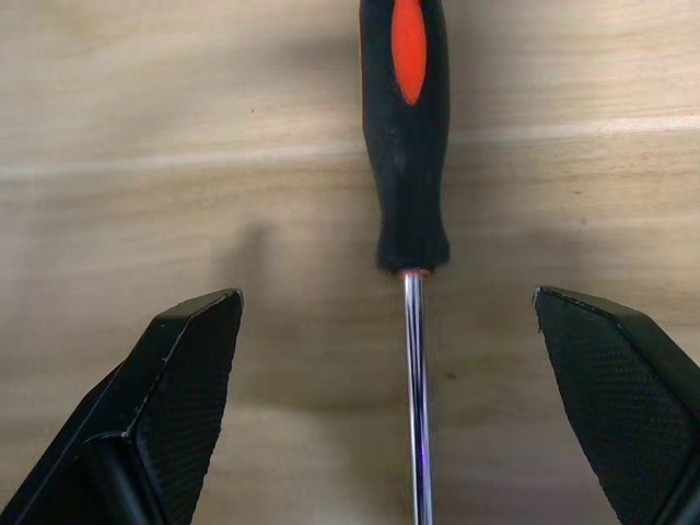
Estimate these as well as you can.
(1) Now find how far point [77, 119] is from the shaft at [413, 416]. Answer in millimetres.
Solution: It comes to 139 millimetres.
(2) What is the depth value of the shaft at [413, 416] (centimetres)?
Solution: 11.0 centimetres, roughly.
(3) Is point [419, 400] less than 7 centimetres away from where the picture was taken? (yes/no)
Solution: no
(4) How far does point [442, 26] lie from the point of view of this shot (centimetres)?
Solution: It's 11.0 centimetres away.
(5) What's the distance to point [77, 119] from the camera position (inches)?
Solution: Around 5.4 inches.
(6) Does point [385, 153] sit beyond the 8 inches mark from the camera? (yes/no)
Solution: no
